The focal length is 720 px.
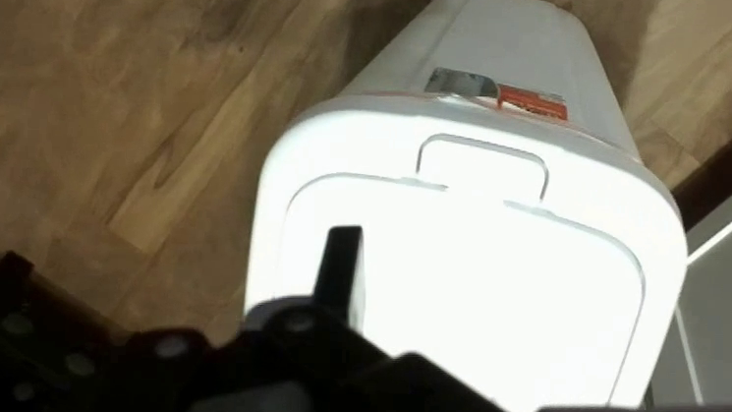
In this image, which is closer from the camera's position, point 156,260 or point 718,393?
point 718,393

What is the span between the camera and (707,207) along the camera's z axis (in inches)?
41.36

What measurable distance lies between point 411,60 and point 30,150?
913 millimetres

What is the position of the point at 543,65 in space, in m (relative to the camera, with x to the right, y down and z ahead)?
(0.170, -0.134, 0.672)

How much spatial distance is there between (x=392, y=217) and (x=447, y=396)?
419 millimetres

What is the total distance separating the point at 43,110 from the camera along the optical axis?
4.151ft

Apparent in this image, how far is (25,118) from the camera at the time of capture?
128.3cm

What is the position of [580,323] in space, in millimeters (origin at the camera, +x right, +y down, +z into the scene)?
(156, 85, 514)

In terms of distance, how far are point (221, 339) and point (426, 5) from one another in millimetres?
775

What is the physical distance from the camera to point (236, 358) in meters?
0.12

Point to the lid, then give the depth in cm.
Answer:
(474, 262), 51.1 cm

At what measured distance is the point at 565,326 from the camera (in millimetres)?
520

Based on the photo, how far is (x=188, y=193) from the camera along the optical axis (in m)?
1.28

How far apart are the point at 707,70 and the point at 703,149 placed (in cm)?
12.0

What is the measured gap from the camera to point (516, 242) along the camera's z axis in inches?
19.46

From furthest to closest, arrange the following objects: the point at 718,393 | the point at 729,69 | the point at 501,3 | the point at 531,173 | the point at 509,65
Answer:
the point at 729,69, the point at 501,3, the point at 718,393, the point at 509,65, the point at 531,173

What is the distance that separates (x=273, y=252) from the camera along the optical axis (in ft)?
1.81

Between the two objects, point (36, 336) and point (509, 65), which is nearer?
point (509, 65)
